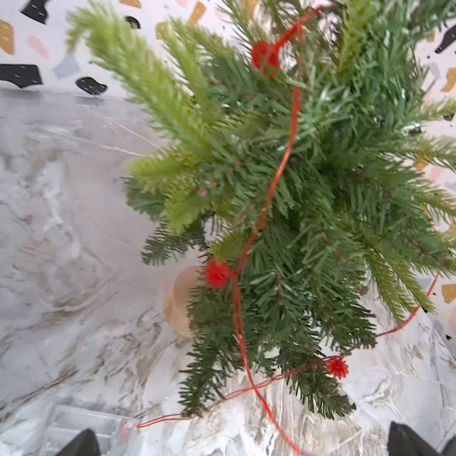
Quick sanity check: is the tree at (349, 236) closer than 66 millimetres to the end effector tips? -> No.
